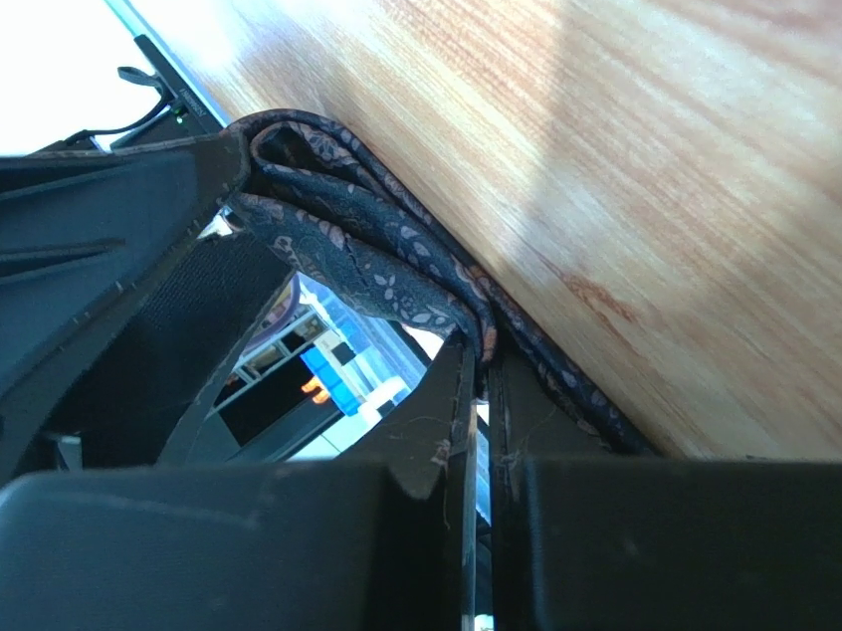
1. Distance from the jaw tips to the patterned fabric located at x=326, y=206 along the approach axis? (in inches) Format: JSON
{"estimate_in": 1.2}
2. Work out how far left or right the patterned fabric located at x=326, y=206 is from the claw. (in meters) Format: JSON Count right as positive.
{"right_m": -0.039}
